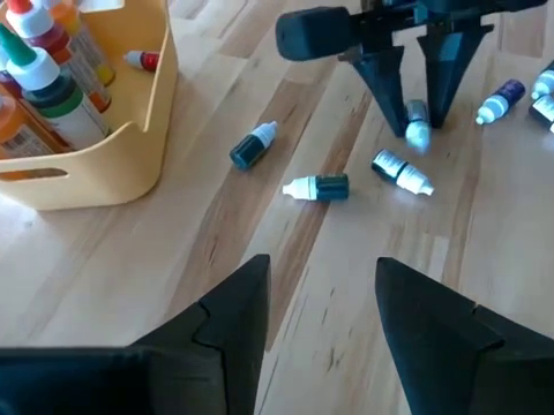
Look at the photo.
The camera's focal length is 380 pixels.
Euclidean distance to the white cap at pixel column 35, row 75 from fingertips: 25.6 cm
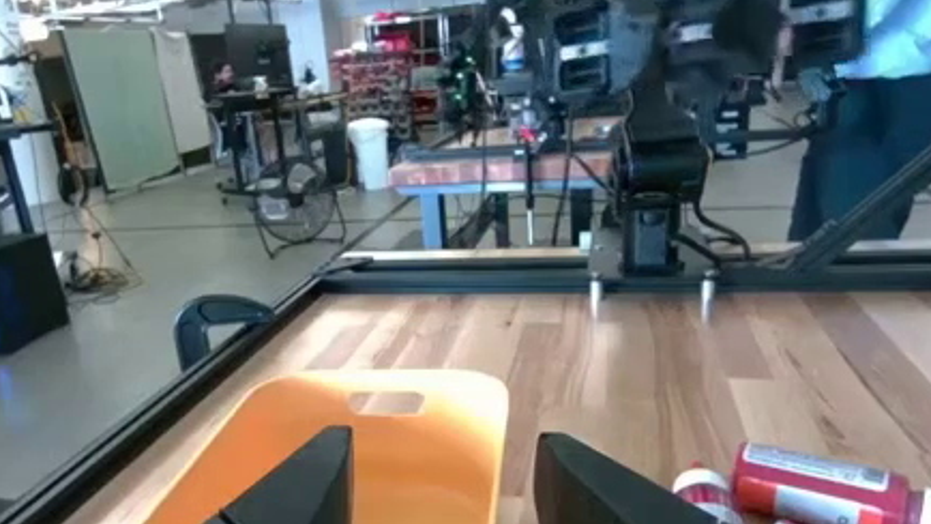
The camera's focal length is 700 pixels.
Euclidean distance to the red-capped bottle at pixel column 850, row 499 from fingertips: 31.7 cm
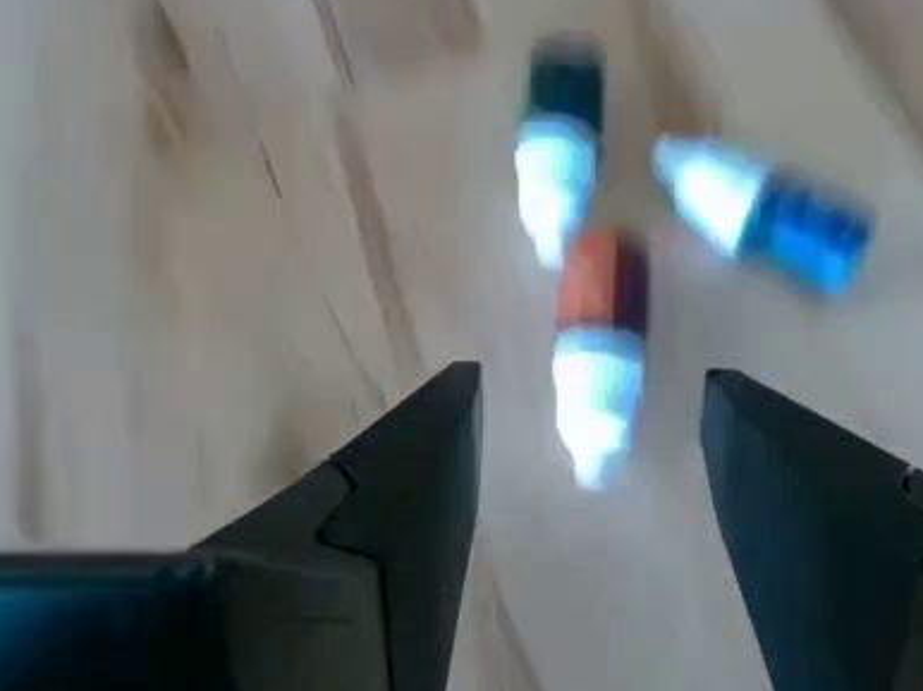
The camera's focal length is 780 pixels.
Euclidean distance to the white cap at pixel column 708, row 173 from fingertips: 8.3 cm
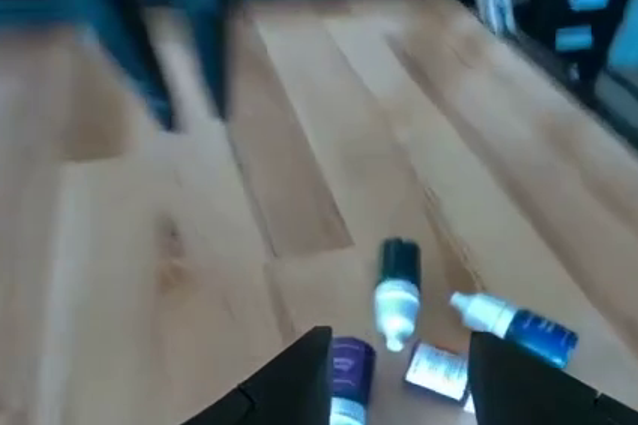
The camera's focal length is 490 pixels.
Euclidean distance to the white cap at pixel column 488, row 313 from fingertips: 8.5 cm
